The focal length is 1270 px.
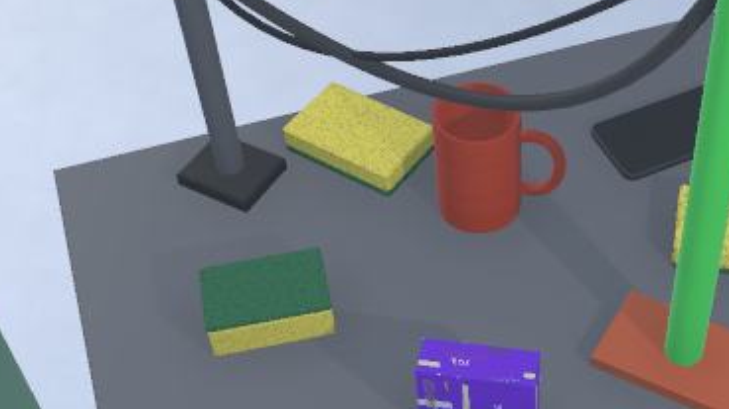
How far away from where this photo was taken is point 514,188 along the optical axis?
3.333ft

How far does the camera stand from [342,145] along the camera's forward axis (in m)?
1.081

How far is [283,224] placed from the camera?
106.1 cm

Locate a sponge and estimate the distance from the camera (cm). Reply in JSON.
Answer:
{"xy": [360, 139], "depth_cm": 108.4}

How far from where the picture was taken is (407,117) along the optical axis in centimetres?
109.7

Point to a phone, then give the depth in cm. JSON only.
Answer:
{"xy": [660, 133], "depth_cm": 108.4}

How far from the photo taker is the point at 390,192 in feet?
3.505

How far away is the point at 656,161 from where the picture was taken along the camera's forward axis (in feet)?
3.483

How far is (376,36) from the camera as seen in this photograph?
7.075ft

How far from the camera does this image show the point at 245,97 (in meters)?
2.079
